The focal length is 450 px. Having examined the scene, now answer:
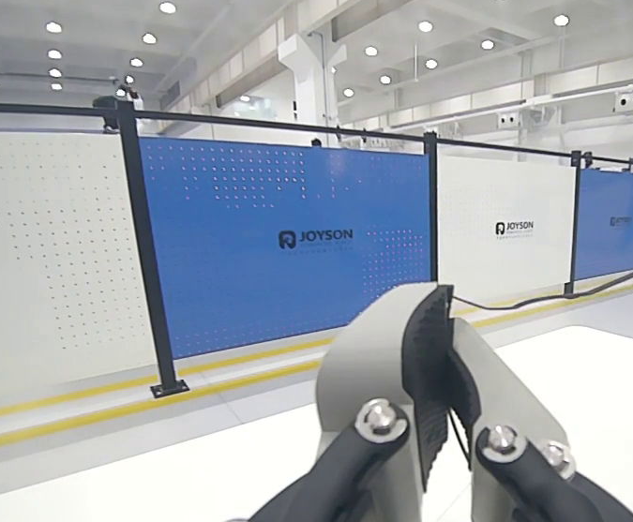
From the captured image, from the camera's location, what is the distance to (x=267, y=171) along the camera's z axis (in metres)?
2.042

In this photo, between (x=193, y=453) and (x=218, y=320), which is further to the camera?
(x=218, y=320)

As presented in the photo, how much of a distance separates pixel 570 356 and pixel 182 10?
6844mm

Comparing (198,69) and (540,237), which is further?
(198,69)

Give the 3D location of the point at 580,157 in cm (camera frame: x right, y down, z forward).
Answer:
(187.0, -78.1, 300.7)

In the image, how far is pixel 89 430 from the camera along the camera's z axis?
71.47 inches

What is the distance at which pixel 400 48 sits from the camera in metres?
6.396

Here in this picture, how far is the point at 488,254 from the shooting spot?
9.031ft

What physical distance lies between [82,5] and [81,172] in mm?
5318

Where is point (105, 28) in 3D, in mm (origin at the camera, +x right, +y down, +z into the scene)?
(-2553, -2845, 6577)

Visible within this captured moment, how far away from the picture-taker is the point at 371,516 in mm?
81

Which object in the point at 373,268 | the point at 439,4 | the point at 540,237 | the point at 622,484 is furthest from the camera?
the point at 439,4

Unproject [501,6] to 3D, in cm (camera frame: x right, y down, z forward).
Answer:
(221.9, -317.2, 547.8)

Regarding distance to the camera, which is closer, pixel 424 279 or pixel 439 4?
pixel 424 279

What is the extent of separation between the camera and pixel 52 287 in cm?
181.0

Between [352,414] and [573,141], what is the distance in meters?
6.578

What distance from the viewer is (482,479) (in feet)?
0.252

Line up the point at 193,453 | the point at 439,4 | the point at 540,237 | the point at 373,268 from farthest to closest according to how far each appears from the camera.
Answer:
the point at 439,4 → the point at 540,237 → the point at 373,268 → the point at 193,453

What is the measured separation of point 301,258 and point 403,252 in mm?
579

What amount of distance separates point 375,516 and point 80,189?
1908mm

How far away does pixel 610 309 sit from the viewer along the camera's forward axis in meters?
2.843

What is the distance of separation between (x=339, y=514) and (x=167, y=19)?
24.097 ft

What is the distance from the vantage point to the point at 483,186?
104.76 inches
